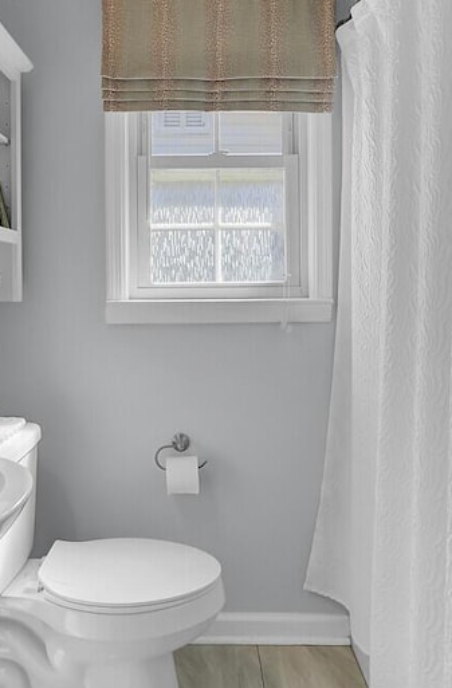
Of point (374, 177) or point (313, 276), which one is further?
point (313, 276)

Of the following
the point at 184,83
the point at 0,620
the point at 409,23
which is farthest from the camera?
the point at 184,83

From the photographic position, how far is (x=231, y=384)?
8.70 ft

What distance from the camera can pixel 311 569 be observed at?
2.65 m

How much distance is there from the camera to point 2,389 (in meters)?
2.62

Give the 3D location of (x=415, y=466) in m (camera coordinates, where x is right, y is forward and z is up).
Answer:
(0.35, 1.57, -0.23)

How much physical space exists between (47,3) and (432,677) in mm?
2169

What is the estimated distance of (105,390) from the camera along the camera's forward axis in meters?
2.63

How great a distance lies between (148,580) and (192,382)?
736 millimetres

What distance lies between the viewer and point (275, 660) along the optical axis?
2624 millimetres

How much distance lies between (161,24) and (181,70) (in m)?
0.15

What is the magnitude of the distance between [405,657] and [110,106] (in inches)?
67.8

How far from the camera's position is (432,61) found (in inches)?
57.9

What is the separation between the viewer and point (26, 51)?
2.56 meters

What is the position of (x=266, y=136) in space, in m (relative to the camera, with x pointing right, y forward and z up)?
(0.13, 2.66, 0.68)

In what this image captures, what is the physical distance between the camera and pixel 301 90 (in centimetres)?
253

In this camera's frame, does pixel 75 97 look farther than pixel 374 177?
Yes

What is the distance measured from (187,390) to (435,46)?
1460mm

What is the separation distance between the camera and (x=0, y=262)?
2.45m

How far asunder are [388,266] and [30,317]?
4.08 feet

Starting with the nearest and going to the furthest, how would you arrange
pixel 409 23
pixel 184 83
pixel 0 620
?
pixel 409 23
pixel 0 620
pixel 184 83

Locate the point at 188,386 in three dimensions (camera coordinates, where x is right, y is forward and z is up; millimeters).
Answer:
(-120, 2648, -135)

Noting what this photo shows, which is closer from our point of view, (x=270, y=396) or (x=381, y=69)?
(x=381, y=69)
